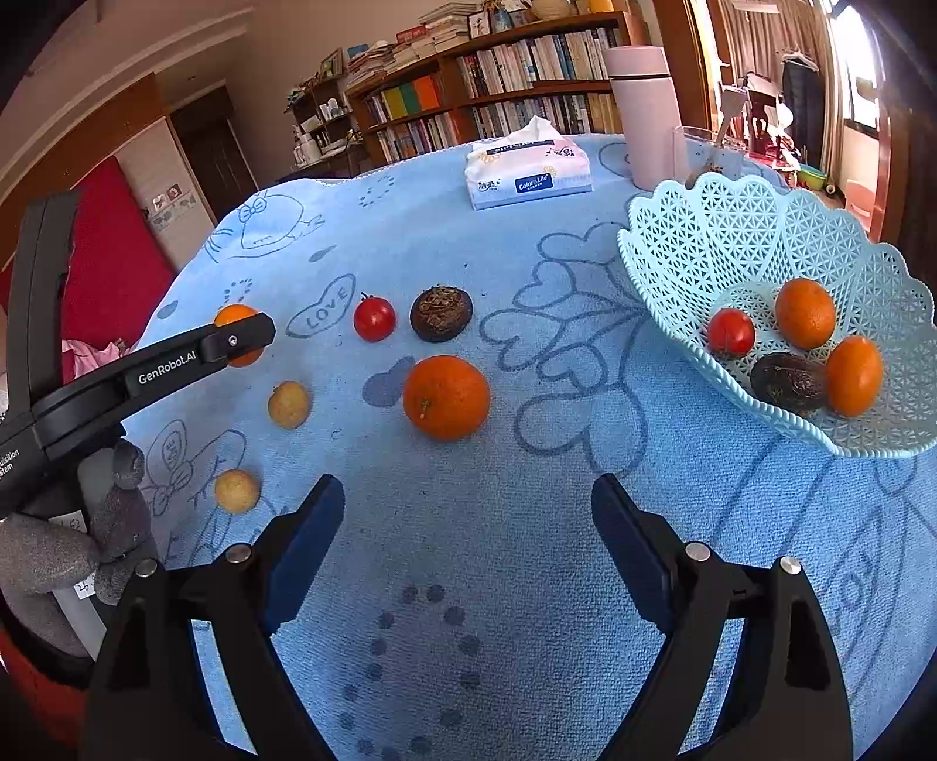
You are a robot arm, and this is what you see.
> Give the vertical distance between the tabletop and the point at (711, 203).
Its height is 4.2 centimeters.
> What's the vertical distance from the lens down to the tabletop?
The camera is at 13.7 centimeters.
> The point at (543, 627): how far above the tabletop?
It's 0.0 centimeters up.
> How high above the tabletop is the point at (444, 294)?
It's 1.9 centimeters up.
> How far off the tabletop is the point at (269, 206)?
Its height is 6.3 centimeters.
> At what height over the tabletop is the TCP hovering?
The tips are 1.9 centimeters up.
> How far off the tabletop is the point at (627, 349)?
Its height is 0.0 centimeters.
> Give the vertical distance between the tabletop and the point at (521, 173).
It's 3.0 centimeters up.
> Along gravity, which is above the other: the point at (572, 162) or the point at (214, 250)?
The point at (214, 250) is higher.
